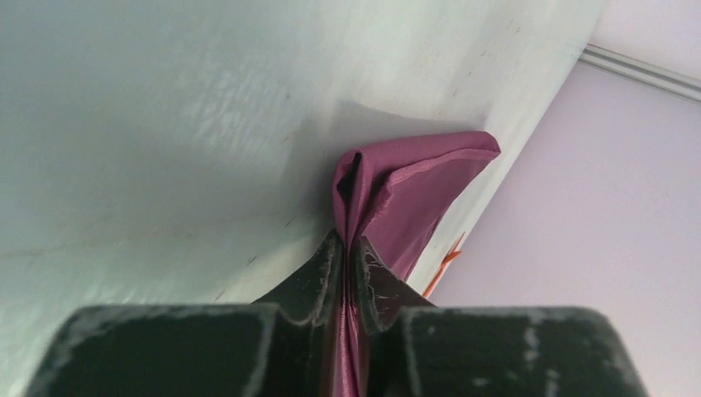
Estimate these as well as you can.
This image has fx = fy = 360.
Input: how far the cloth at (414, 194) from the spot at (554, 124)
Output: 71 centimetres
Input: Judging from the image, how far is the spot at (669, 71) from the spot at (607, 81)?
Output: 10 centimetres
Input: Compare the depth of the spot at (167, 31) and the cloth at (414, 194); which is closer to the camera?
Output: the spot at (167, 31)
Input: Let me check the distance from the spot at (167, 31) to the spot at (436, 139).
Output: 16 centimetres
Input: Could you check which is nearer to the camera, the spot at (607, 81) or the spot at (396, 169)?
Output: the spot at (396, 169)
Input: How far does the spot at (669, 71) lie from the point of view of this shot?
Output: 65 centimetres
